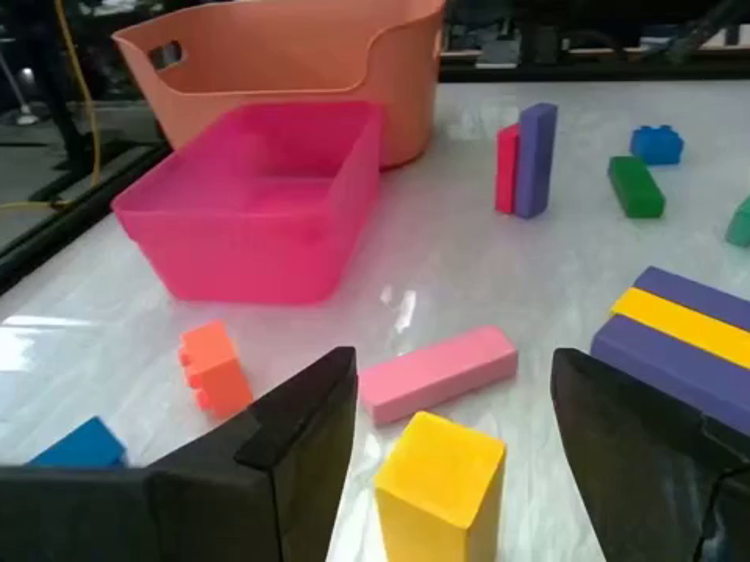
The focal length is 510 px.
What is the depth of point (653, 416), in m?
0.073
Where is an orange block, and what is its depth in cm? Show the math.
Location: (216, 367)
Opposite edges: (187, 382), (239, 361)
Size in the image = sqrt((239 - 187)^2 + (382 - 361)^2) = 56 px
True size ≈ 2.4 cm
Depth = focal length * true size / size in the image = 510 * 2.4 / 56 = 21.9 cm
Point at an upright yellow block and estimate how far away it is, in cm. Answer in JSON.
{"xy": [436, 478], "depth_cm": 13.7}
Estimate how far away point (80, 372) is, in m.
0.273
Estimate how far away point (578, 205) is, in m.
0.375
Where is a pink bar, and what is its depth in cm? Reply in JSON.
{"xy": [436, 372], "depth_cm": 23.4}
